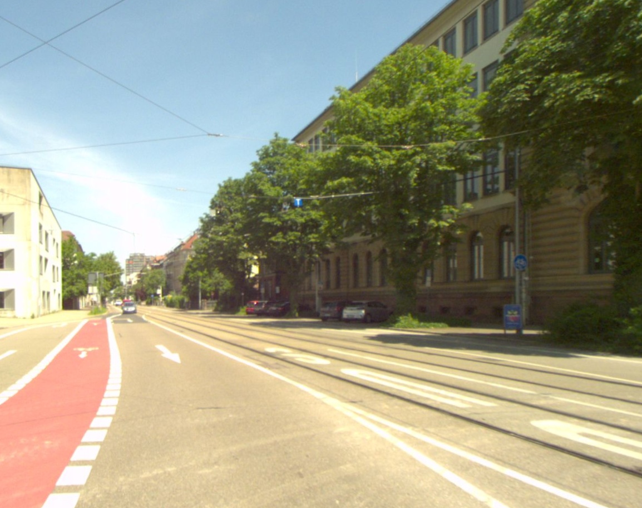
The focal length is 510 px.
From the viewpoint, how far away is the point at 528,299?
1121 inches

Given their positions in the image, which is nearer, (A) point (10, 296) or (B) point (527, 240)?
(B) point (527, 240)

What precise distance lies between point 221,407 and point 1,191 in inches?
1683

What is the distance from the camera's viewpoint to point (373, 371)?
40.1 ft

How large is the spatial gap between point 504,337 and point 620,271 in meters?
6.10

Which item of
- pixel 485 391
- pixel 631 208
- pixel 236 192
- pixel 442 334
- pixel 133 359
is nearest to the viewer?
pixel 485 391

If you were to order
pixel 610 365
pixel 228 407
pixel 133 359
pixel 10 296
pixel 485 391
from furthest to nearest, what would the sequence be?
pixel 10 296
pixel 610 365
pixel 133 359
pixel 485 391
pixel 228 407

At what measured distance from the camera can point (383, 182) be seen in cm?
2924

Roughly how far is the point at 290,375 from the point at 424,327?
56.2ft

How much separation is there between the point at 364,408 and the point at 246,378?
3.33 meters

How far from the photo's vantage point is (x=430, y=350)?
17.8 metres

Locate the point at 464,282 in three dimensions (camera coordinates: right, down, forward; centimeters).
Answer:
(799, 188, 3410)

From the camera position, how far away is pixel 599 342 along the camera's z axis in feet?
59.5

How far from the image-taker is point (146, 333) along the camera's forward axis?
75.6 feet

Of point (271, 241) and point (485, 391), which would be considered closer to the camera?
point (485, 391)

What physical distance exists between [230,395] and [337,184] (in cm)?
1832

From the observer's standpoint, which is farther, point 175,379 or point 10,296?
point 10,296

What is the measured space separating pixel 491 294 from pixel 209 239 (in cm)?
3195

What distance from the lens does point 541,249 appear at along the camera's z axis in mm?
28837

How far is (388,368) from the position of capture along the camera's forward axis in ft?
41.8

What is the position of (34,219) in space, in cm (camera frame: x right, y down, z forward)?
(-2610, -353, 4183)

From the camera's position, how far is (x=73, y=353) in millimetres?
14677

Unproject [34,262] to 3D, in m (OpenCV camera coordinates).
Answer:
(-26.03, 0.40, 41.51)
